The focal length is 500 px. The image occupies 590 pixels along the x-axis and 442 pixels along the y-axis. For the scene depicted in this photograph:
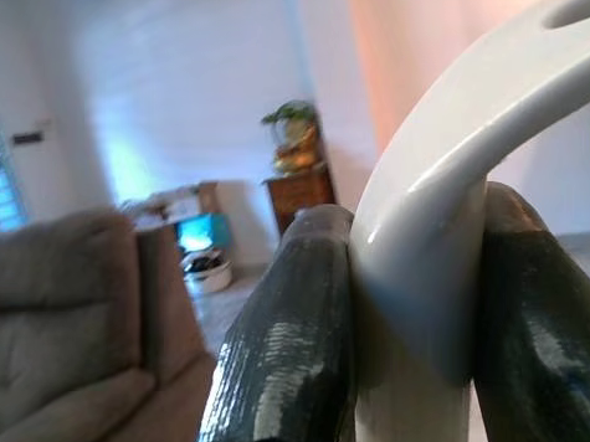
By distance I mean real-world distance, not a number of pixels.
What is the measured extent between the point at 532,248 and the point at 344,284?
25 mm

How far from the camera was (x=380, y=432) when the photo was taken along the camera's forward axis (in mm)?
86

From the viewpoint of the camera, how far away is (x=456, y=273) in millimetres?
67

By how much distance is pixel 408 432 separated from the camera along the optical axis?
8.5 centimetres

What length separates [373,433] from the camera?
3.39 inches

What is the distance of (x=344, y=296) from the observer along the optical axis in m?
0.07

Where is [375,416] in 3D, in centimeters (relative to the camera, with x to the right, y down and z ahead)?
(1.3, 3.2, 8.3)

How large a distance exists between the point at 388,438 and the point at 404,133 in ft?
0.17

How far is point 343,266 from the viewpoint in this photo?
0.07 m

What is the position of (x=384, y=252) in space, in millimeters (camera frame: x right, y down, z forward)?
(12, 4, 67)

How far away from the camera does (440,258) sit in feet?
0.22

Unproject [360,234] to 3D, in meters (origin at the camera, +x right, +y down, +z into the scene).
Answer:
(0.009, 0.002, 0.070)

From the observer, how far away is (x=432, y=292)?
68 mm

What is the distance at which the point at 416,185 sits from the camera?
0.06m
